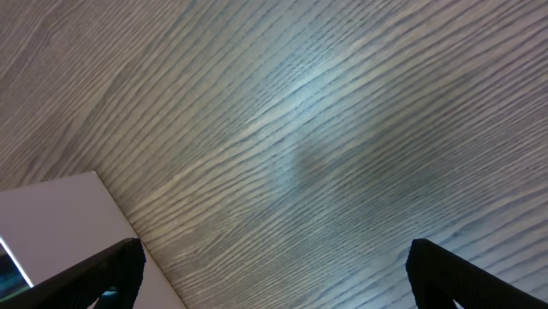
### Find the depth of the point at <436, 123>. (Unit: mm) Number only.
214

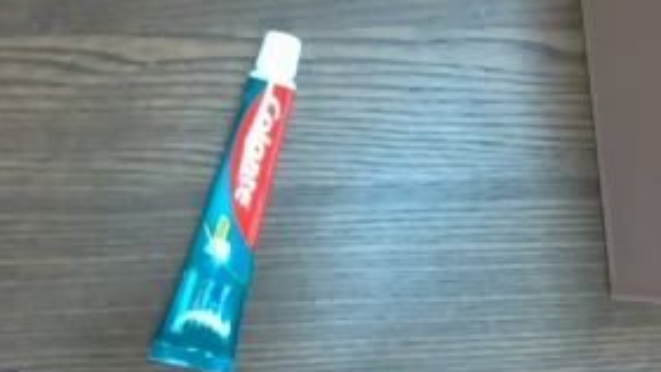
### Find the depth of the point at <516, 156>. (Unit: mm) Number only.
351

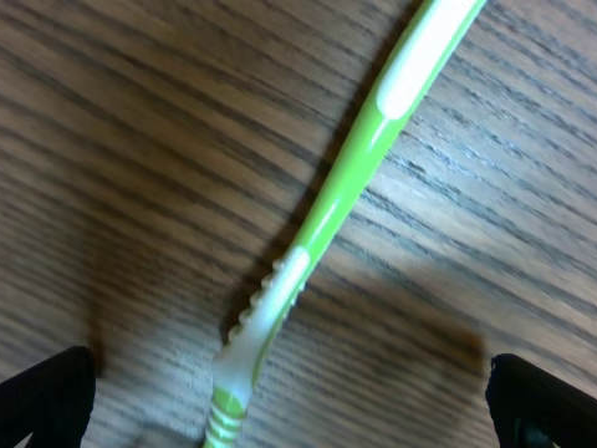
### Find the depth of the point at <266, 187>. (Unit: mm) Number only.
93

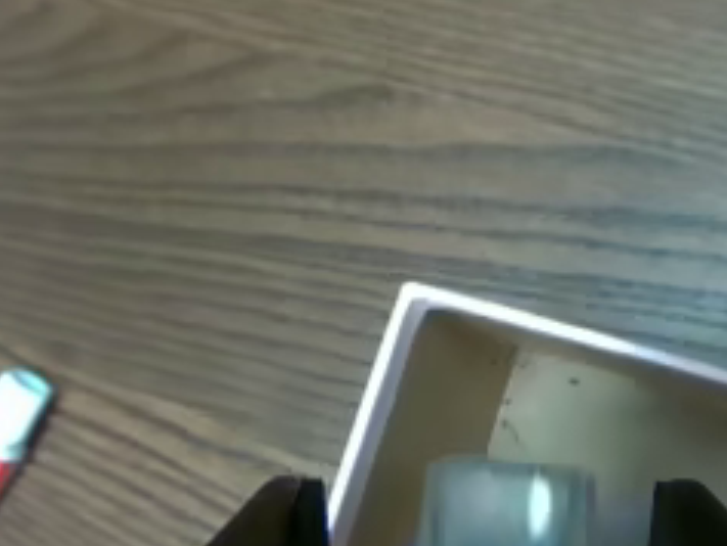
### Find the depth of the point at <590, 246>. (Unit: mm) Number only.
293

